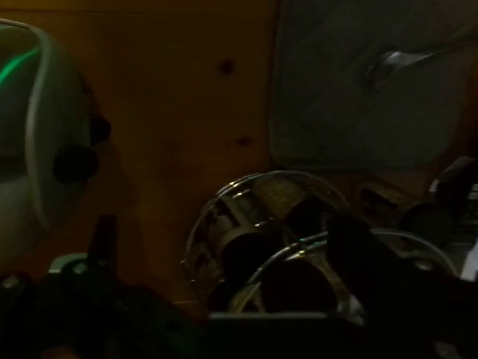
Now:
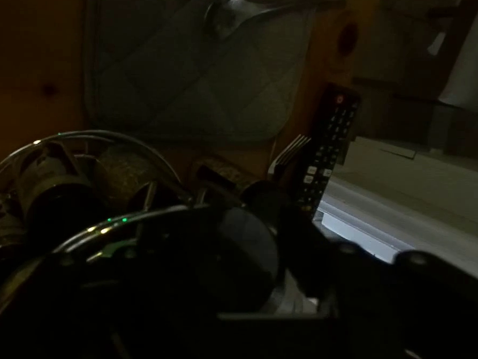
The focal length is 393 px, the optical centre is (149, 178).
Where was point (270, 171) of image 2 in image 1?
[432, 189]
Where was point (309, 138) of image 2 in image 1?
[472, 158]
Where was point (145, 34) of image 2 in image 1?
[315, 93]
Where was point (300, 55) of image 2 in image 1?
[459, 87]
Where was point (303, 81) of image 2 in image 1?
[464, 108]
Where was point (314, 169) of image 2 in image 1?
out of view
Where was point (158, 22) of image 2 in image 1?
[326, 83]
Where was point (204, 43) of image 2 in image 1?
[365, 92]
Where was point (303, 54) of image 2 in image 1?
[463, 86]
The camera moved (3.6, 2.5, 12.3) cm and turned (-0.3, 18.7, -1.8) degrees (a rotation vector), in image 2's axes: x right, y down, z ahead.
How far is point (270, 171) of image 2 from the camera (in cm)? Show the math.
Same point in image 1: (432, 189)
Lens distortion: small
Corrected for the turn = (432, 189) rotated by (0.3, -18.7, 1.8) degrees = (269, 191)
Parallax in y = 191 - 171 = 20 px
Pixels from centre = 191 - 178 = 13 px
Depth = (focal length × move down - pixels from centre × move ahead) / parallax = (393 × 2.5 - 13 × 12.3) / 20 = (982.5 - 159.9) / 20 = 822.6 / 20 = 41.1 cm
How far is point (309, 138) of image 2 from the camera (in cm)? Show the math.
Same point in image 1: (472, 158)
Lens distortion: small
Corrected for the turn = (472, 158) rotated by (0.3, -18.7, 1.8) degrees = (298, 166)
Parallax in y = 166 - 138 = 28 px
Pixels from centre = 166 - 178 = -12 px
Depth = (focal length × move down - pixels from centre × move ahead) / parallax = (393 × 2.5 - (-12) × 12.3) / 28 = (982.5 - (-147.6)) / 28 = 1130.1 / 28 = 40.4 cm
